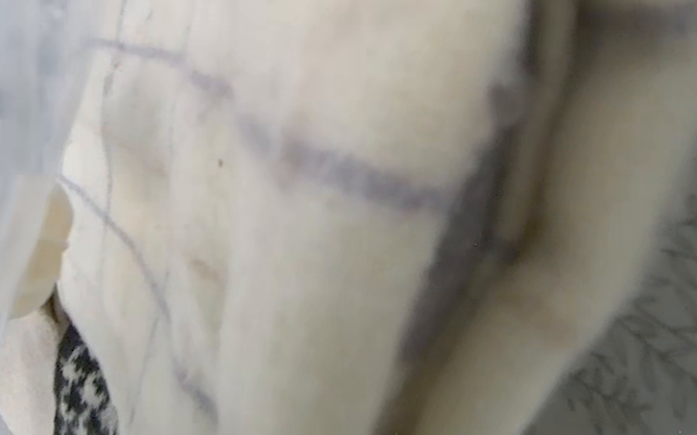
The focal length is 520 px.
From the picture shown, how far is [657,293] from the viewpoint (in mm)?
101

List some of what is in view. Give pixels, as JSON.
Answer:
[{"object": "blurred scarf", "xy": [338, 79]}]

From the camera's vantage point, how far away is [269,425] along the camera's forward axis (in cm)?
7.7

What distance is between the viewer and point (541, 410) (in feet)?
0.397

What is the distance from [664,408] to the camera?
4.03 inches

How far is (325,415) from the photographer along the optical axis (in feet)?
0.258

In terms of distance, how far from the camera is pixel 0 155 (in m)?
0.602
